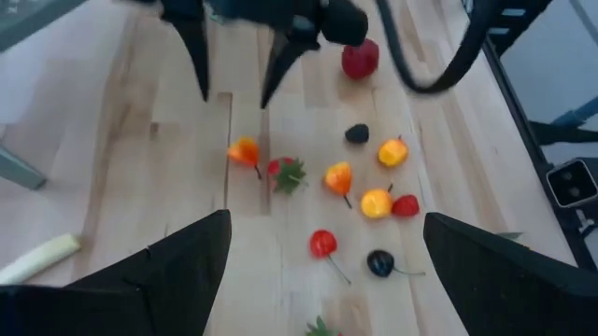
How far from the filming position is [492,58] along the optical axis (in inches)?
17.24

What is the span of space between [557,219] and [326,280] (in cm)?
27.1

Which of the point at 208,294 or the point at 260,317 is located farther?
the point at 260,317

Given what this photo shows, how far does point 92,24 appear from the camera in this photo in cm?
38.8

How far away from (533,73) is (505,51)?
1.248 meters

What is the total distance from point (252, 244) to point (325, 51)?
0.273m

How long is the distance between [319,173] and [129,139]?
0.208 meters

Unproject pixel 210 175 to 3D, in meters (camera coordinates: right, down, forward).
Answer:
(-0.095, 0.005, 0.315)

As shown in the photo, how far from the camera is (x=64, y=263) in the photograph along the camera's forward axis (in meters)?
0.264

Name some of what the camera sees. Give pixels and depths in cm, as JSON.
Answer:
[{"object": "dark berry", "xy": [356, 133], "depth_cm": 33.7}]

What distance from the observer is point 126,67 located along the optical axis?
36.5cm

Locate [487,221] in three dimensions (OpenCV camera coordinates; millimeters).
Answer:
(200, 55, 324)

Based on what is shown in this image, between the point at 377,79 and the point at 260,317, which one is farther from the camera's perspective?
the point at 377,79

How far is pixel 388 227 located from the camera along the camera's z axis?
31.0 cm

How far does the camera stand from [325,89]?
0.382 metres

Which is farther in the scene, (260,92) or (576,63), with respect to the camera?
(576,63)

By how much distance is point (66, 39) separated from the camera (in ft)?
1.225

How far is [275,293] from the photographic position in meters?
0.272
